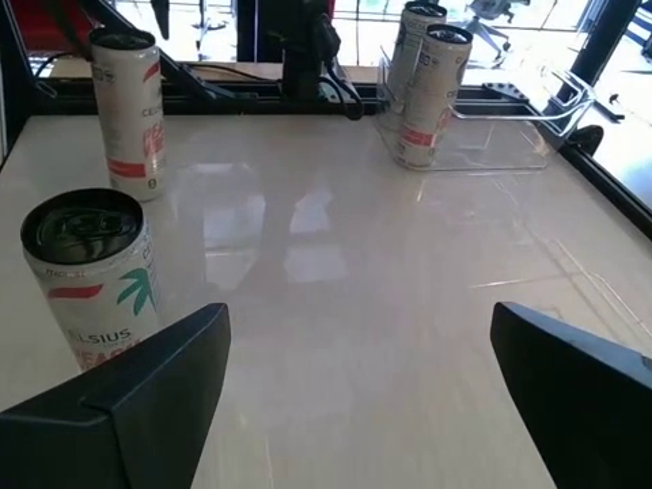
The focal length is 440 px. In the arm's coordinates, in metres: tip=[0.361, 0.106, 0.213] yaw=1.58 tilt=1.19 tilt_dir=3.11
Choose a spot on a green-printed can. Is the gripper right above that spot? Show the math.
Green-printed can: at (90, 279)
Going straight down, the gripper lands: below the image
Gap right in the image ≈ -0.114 m
Gap up in the image ≈ 0.071 m
Image right, in the arm's axes = (cos(yaw), sin(yaw)) = (cos(1.58), sin(1.58)) = (-0.009, 1.000)
Image up, in the arm's axes = (-sin(yaw), cos(yaw)) = (-1.000, -0.009)
Move = gap right × image right + gap up × image up = -0.114 × (-0.009, 1.000) + 0.071 × (-1.000, -0.009) = (-0.070, -0.115) m
Goal = tip + move = (0.361, 0.106) + (-0.070, -0.115) = (0.291, -0.009) m
Distance to move = √((-0.070)² + (-0.115)²) = 0.135 m
Lined up (within 0.02 m)? 0.135 ≥ 0.02, so no
